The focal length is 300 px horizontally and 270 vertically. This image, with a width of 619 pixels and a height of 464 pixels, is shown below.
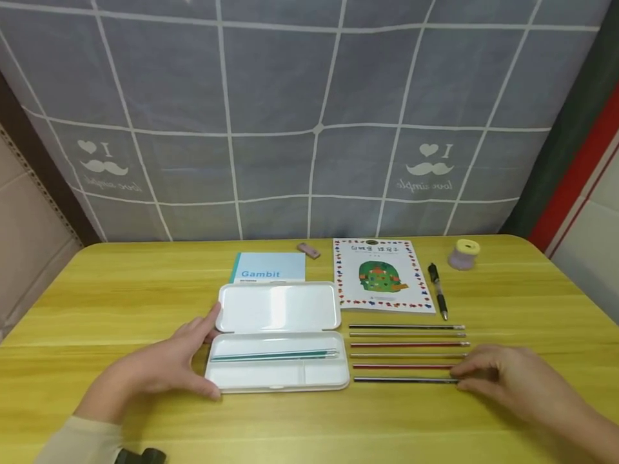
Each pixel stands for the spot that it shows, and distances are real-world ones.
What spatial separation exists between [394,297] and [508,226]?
42.2 cm

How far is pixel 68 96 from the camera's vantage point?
0.451 metres

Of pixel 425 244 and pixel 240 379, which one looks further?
pixel 425 244

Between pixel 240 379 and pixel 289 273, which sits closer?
pixel 240 379

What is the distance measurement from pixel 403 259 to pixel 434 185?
0.180 meters

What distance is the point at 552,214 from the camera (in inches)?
26.64

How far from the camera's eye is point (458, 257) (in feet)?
1.975

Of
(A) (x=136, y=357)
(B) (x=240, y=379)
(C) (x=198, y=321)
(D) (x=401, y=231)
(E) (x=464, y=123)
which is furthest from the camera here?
(D) (x=401, y=231)

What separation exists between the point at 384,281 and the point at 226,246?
361 millimetres

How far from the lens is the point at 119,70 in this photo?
417 mm

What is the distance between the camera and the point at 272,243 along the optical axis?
68.2 cm

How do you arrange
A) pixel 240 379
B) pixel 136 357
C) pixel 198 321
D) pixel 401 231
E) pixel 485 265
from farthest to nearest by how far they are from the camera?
pixel 401 231 → pixel 485 265 → pixel 198 321 → pixel 240 379 → pixel 136 357

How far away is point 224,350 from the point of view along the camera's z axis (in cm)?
44.6

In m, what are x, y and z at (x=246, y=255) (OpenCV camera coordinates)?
(-0.132, 0.056, 0.625)

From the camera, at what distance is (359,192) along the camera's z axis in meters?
0.647

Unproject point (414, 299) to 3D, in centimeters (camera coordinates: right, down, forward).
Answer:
(18.3, 13.0, 53.3)

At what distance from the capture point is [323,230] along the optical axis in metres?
0.695

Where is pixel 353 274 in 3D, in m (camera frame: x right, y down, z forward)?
(0.085, 0.091, 0.582)

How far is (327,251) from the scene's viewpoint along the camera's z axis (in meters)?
0.638

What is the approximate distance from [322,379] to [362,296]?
17.0cm

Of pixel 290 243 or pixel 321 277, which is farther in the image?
pixel 290 243

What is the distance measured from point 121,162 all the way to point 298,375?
496 millimetres

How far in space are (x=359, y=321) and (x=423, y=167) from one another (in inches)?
13.76
